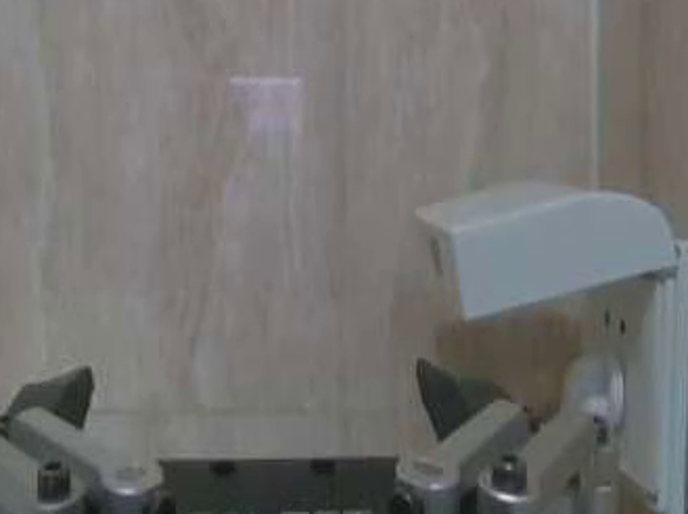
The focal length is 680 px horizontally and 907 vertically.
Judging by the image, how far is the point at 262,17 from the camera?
46.4 cm

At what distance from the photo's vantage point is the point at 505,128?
49.1 centimetres

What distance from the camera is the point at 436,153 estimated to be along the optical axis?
48.3cm

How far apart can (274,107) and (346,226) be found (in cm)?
7.9

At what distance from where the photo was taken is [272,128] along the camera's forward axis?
0.465 metres

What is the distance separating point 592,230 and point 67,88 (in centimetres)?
33.3

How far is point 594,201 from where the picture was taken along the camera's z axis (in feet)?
1.056

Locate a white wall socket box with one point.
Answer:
[601, 297]

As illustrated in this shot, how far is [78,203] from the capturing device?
0.441 meters

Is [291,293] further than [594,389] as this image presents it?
Yes

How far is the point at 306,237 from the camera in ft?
1.536

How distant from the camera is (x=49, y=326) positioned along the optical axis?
43.7cm

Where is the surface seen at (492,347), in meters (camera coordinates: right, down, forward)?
(0.098, 0.046, 0.487)

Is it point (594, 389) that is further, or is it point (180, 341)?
point (180, 341)

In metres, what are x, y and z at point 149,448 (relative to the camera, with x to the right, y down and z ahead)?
(-0.133, 0.098, 0.449)

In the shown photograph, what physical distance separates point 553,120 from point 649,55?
104mm

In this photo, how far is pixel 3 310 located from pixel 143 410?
4.31 inches
